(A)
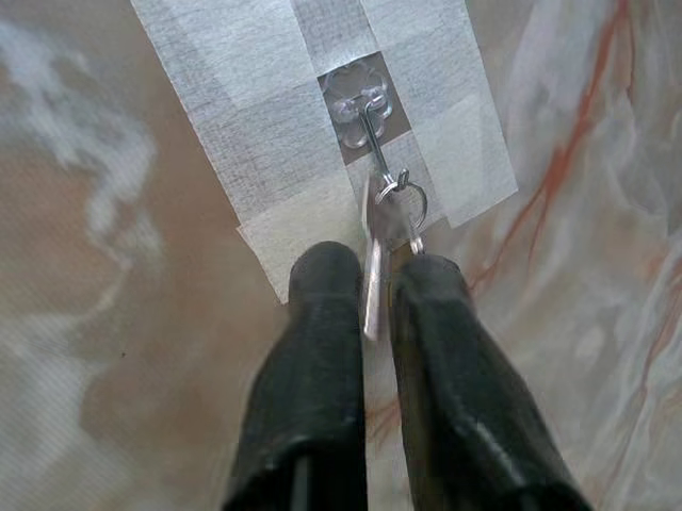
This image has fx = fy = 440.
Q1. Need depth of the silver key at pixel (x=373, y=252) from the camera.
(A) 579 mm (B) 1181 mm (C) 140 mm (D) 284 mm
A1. C

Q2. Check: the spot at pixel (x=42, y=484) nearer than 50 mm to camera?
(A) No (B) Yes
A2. A

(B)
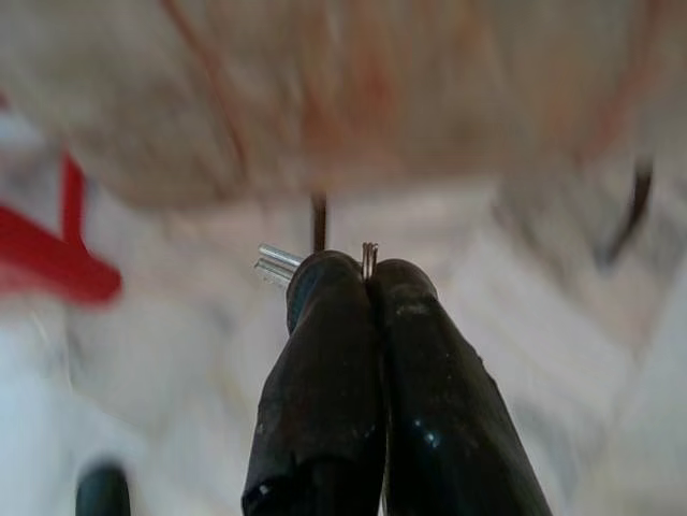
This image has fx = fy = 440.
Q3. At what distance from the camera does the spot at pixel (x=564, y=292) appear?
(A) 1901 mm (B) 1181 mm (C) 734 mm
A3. C

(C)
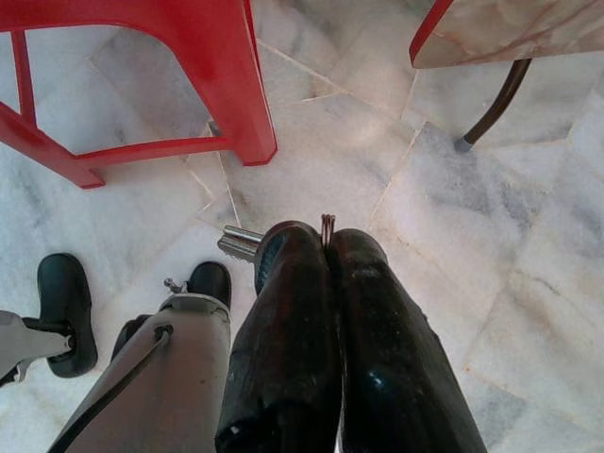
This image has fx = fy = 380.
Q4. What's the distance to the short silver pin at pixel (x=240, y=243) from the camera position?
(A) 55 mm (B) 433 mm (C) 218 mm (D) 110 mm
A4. D

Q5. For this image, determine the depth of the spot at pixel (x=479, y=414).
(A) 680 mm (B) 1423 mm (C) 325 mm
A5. A

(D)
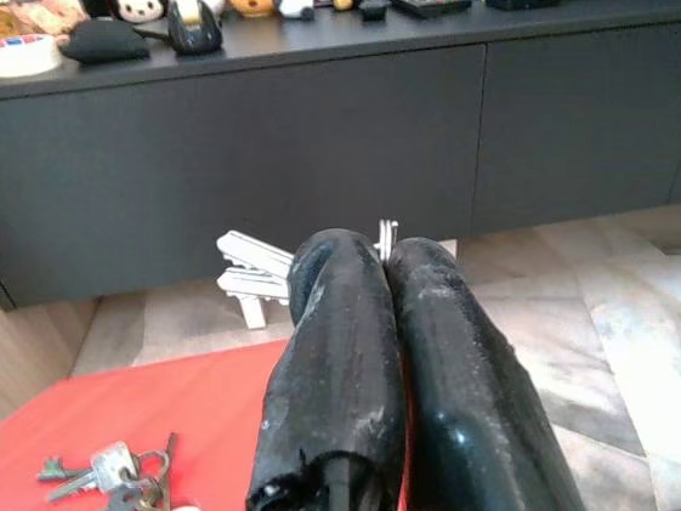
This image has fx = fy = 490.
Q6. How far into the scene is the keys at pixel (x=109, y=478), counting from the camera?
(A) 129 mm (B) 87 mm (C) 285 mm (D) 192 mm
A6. C

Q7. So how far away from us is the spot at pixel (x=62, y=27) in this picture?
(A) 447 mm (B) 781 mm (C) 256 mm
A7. B

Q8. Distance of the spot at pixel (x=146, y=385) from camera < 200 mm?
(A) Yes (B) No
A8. B

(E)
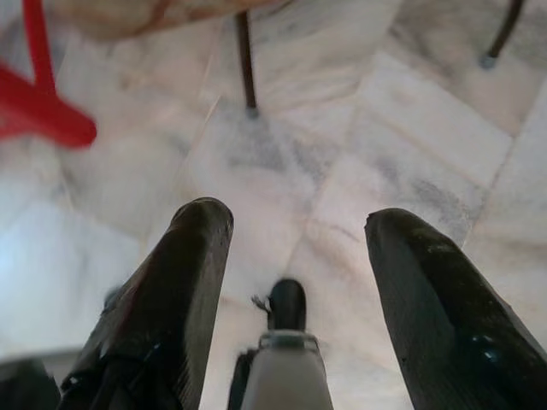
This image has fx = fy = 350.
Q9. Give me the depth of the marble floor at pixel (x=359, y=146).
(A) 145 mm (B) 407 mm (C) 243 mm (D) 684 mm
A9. D

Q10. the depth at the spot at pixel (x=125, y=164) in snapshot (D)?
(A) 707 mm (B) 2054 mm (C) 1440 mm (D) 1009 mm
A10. A

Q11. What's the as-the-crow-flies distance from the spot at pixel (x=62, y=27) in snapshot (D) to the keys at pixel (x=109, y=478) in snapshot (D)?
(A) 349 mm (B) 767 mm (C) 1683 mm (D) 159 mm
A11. B

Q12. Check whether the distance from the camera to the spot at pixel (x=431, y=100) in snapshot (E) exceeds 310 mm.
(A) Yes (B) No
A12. A

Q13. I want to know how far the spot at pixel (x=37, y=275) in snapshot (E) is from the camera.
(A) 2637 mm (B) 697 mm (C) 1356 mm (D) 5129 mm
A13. B

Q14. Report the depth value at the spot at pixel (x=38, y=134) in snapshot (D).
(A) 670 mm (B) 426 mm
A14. A

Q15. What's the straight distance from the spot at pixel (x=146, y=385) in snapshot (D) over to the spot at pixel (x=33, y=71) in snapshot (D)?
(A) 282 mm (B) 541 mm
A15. B

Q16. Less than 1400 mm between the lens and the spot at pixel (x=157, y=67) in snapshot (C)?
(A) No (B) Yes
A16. B

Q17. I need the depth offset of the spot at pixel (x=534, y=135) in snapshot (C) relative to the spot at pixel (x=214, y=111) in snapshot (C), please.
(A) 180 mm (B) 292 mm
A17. B

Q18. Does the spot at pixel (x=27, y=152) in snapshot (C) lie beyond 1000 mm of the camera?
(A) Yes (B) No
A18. B

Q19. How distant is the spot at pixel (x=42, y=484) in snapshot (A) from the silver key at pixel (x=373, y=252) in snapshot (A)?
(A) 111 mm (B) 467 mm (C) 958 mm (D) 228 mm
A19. A

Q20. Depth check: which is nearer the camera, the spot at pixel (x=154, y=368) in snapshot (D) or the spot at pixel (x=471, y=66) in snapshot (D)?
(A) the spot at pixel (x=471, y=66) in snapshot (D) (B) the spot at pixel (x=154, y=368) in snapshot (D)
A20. B

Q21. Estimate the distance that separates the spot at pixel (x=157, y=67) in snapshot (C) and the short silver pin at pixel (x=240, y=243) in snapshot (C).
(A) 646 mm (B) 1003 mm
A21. A

